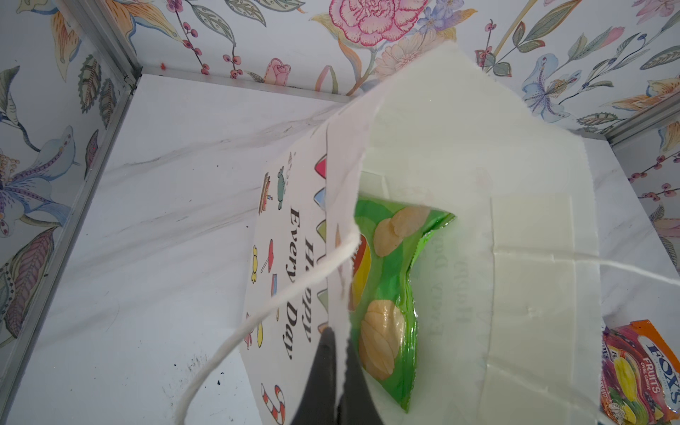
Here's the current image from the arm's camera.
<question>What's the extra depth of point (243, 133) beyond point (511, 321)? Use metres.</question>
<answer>Looks like 0.239 m.</answer>
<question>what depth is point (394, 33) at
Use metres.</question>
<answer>It's about 0.440 m away.</answer>
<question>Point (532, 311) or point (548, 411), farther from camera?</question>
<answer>I'd go with point (532, 311).</answer>
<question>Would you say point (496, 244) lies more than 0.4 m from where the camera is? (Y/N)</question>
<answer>N</answer>
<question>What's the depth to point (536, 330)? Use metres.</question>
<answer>Somewhere near 0.182 m.</answer>
